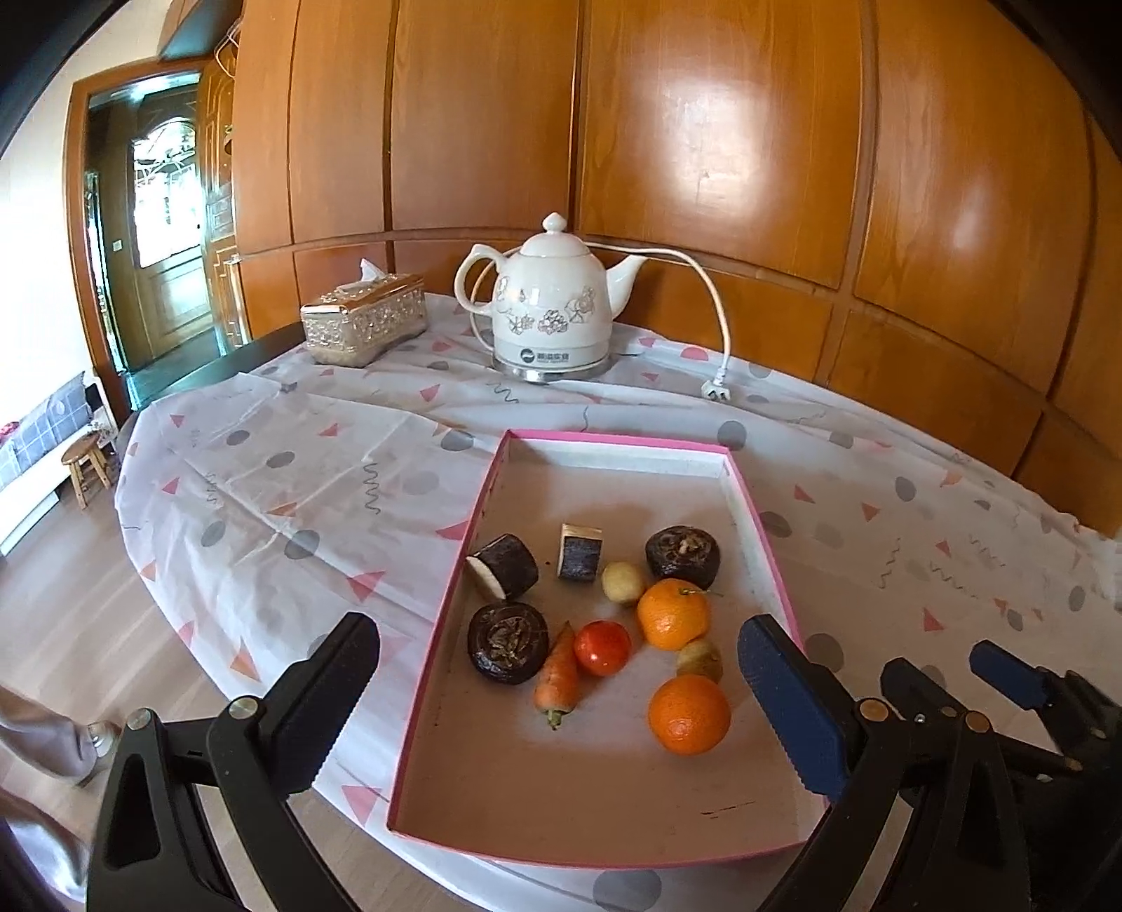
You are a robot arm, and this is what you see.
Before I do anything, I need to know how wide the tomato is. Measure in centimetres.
2.9 cm
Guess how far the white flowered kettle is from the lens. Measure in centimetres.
44.6 cm
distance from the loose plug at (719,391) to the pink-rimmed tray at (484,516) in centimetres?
31.2 cm
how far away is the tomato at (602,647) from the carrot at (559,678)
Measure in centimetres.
2.5 cm
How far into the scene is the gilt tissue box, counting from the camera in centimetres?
52.0 cm
